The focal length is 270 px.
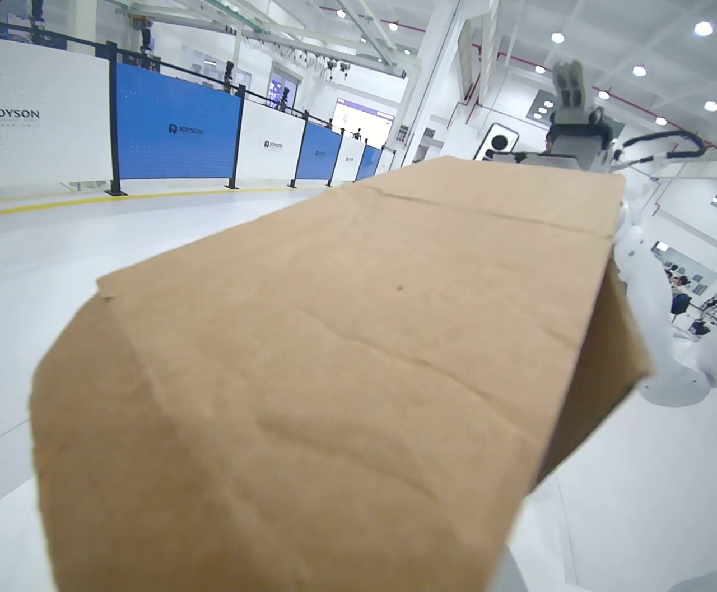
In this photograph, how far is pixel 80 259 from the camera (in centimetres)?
155.5

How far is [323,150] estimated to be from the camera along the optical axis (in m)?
4.916

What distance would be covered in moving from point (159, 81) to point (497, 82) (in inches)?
292.73

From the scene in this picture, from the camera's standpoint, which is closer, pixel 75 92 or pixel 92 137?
pixel 75 92

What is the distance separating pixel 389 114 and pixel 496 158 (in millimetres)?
7822

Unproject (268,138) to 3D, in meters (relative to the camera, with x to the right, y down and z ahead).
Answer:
(-1.151, -2.355, 3.758)

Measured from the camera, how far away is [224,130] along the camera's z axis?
3.118m

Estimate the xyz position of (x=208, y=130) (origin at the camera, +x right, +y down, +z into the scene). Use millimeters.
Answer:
(-1595, -1959, 2941)

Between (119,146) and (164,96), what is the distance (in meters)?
0.633

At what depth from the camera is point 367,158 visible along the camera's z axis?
6.355 metres

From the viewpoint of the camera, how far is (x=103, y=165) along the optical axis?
7.163 ft

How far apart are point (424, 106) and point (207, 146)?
16.179 ft

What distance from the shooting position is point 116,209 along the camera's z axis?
7.237 ft

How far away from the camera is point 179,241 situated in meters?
2.109

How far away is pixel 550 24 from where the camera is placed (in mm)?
4657

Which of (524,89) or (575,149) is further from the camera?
(524,89)

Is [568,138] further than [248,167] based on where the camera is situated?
No

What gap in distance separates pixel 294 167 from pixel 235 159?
49.63 inches

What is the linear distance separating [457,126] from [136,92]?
7000mm

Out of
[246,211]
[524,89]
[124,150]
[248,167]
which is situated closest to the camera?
[124,150]

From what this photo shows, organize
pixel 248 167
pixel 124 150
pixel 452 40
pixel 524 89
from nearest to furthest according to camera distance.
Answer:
pixel 124 150 < pixel 248 167 < pixel 452 40 < pixel 524 89

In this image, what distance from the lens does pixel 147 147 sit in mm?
2470

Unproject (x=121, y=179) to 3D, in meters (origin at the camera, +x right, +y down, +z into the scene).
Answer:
(-2.184, -1.183, 2.443)
